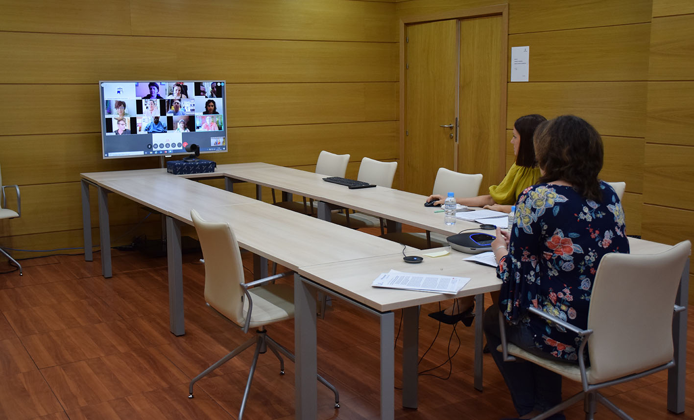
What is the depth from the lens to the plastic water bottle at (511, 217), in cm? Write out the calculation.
Edges: (513, 205), (509, 230)
Physical size parallel to the image plane: about 12.6 cm
Size in pixels = sqrt((513 - 509)^2 + (230 - 205)^2) = 25 px
Focal length: about 690 px
Depth = focal length * physical size / size in pixels = 690 * 12.6 / 25 = 347.8 cm
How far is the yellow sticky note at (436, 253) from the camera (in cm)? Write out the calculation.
Edges: (424, 255), (449, 251)
Physical size parallel to the image plane: about 11.5 cm
Size in pixels = sqrt((449 - 424)^2 + (255 - 251)^2) = 25 px
Depth = focal length * physical size / size in pixels = 690 * 11.5 / 25 = 317.4 cm
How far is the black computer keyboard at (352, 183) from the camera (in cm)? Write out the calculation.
Edges: (324, 177), (374, 187)
Physical size parallel to the image plane: about 37.1 cm
Size in pixels = sqrt((374 - 324)^2 + (187 - 177)^2) = 51 px
Depth = focal length * physical size / size in pixels = 690 * 37.1 / 51 = 501.9 cm
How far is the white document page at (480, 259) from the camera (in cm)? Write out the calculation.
Edges: (464, 258), (496, 266)
Physical size parallel to the image plane: about 14.3 cm
Size in pixels = sqrt((496 - 464)^2 + (266 - 258)^2) = 33 px
Depth = focal length * physical size / size in pixels = 690 * 14.3 / 33 = 299.0 cm
